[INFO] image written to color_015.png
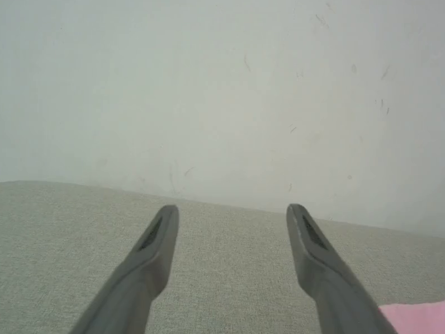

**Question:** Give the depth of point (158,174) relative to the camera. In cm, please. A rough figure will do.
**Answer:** 60

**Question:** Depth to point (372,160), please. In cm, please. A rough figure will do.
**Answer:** 57

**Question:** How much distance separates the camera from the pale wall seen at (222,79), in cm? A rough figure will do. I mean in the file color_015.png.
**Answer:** 52

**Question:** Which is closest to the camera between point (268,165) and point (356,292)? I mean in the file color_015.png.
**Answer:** point (356,292)

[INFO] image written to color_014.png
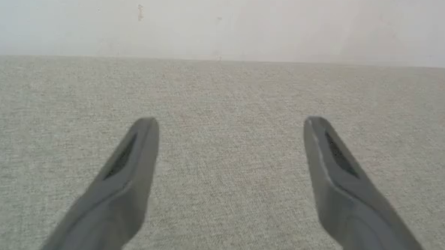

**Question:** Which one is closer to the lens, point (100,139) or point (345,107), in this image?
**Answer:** point (100,139)

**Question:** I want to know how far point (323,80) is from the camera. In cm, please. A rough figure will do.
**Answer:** 37

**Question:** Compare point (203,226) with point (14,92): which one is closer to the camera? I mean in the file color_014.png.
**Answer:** point (203,226)

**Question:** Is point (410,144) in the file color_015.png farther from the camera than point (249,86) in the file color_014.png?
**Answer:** yes

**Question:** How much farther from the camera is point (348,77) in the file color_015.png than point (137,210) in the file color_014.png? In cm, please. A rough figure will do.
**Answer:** 42

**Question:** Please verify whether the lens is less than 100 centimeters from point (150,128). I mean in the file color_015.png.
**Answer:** yes

